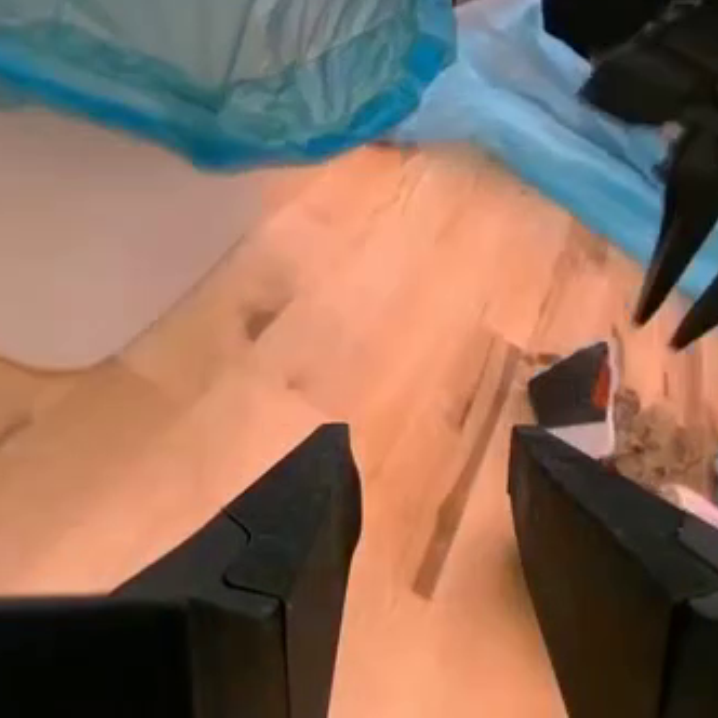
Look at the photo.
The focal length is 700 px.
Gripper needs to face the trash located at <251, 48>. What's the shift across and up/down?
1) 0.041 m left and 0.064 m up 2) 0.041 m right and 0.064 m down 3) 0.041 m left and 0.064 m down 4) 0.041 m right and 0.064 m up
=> 1) 0.041 m left and 0.064 m up
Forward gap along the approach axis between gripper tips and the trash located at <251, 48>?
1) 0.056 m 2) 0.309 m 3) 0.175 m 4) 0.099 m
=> 4) 0.099 m
